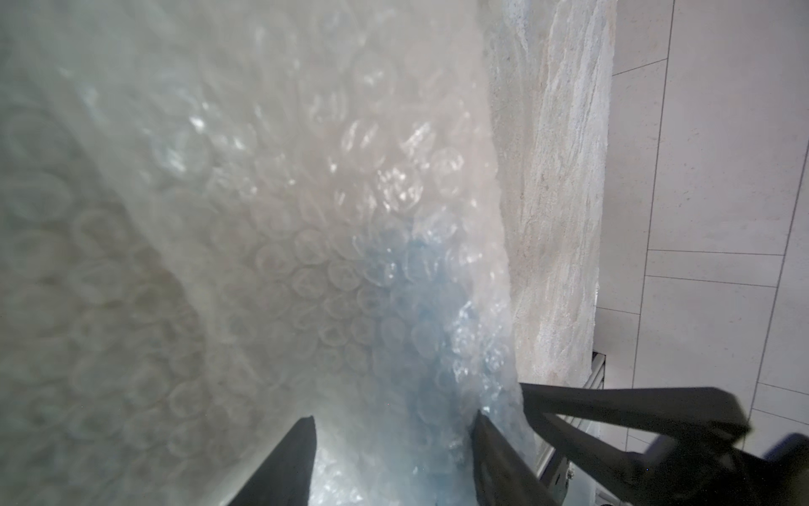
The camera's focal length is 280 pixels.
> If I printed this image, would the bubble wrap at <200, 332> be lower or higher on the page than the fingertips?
The bubble wrap at <200, 332> is higher in the image.
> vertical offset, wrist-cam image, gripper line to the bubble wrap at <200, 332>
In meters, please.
In gripper coordinates, the vertical delta from the gripper's pointing axis to the bubble wrap at <200, 332> is 0.036 meters up.
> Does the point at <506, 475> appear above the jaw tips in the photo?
No.
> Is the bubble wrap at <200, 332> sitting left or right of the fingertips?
Relative to my fingers, the bubble wrap at <200, 332> is on my left.
